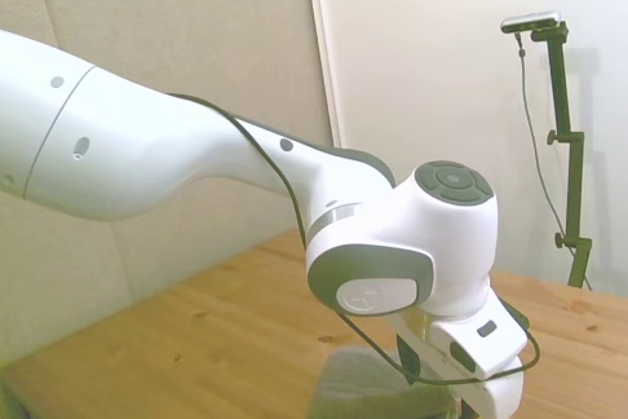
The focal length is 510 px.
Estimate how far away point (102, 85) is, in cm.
34.7
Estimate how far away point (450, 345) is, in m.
0.483
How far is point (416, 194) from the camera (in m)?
0.422
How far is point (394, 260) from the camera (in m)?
0.418
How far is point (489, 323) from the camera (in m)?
0.484
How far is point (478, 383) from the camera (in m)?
0.504
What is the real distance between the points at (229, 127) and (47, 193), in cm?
15.4
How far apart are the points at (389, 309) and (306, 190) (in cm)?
14.9
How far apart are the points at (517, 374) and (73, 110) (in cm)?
43.8
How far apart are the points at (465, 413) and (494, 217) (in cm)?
26.0
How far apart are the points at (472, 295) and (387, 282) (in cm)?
9.8
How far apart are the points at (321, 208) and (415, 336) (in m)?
0.207
